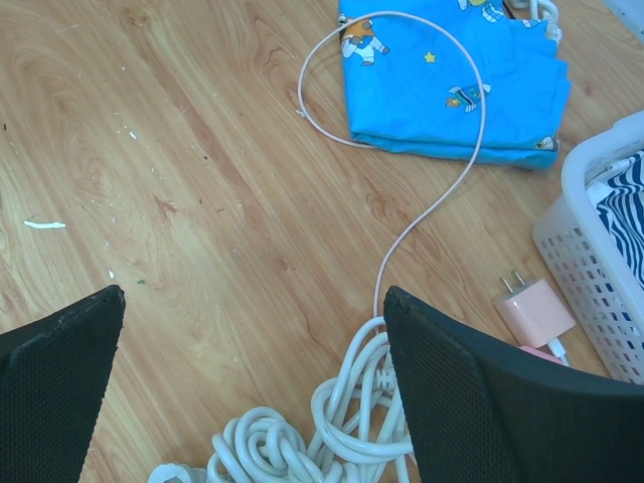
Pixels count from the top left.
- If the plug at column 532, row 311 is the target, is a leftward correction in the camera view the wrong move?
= yes
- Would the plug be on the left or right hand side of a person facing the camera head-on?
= left
